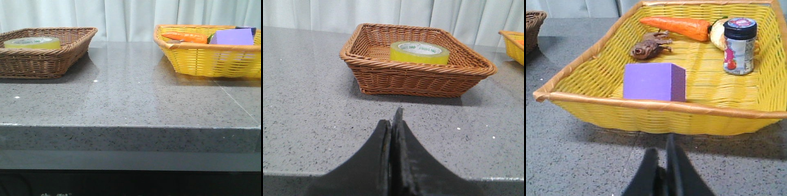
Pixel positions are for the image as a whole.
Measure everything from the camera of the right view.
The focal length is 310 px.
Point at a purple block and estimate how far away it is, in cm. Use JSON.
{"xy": [654, 82], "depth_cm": 34.7}
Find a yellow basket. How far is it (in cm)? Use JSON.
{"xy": [649, 112], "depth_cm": 33.3}
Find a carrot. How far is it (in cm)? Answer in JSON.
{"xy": [674, 27], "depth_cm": 60.6}
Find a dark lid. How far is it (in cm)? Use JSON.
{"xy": [740, 31], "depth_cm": 45.1}
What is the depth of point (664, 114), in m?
0.332
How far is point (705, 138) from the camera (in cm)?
38.2
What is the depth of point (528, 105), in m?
0.482
